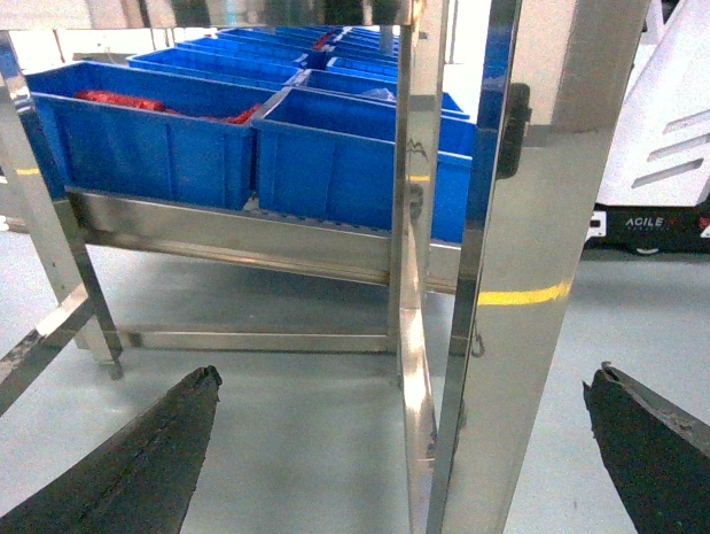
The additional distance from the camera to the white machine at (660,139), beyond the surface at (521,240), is 40.1 inches.
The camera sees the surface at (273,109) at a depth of 34.7 inches.
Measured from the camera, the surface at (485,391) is 8.4 inches away.
